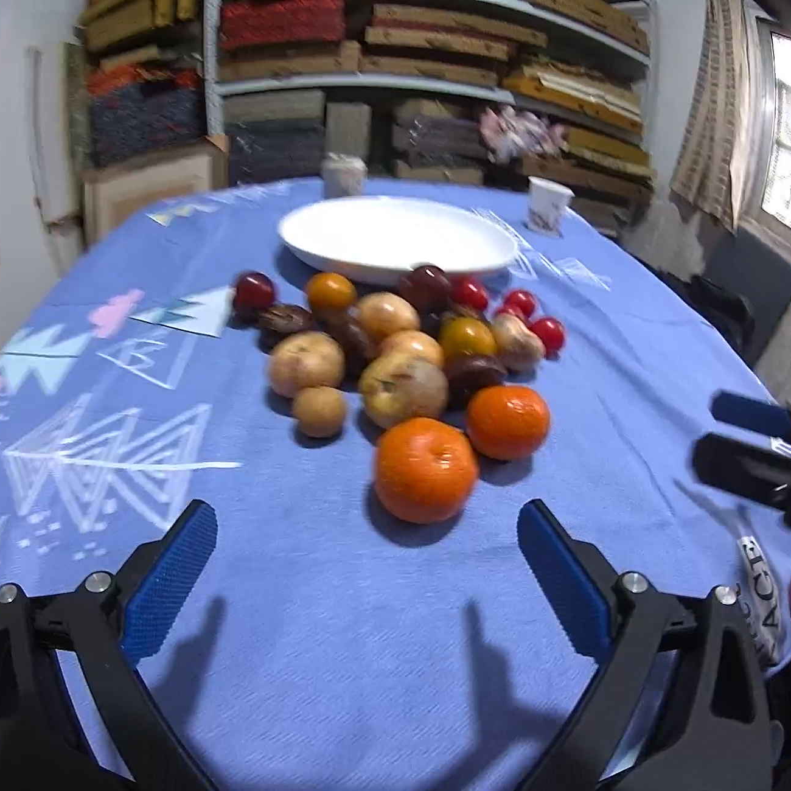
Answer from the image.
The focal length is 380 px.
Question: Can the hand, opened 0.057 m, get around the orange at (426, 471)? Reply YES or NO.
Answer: YES

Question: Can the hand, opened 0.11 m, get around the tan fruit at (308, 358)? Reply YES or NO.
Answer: YES

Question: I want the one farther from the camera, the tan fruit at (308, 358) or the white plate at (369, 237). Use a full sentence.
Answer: Of the tan fruit at (308, 358) and the white plate at (369, 237), the more remote from the camera is the white plate.

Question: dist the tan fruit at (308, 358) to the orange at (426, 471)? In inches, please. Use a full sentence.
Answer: Measured point to point, the tan fruit at (308, 358) and the orange at (426, 471) are 3.8 in apart.

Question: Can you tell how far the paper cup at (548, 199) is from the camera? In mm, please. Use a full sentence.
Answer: The paper cup at (548, 199) lies at roughly 458 mm from the camera.

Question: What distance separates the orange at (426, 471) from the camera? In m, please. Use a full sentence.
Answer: Relative to the camera, the orange at (426, 471) sits at a depth of 0.149 m.

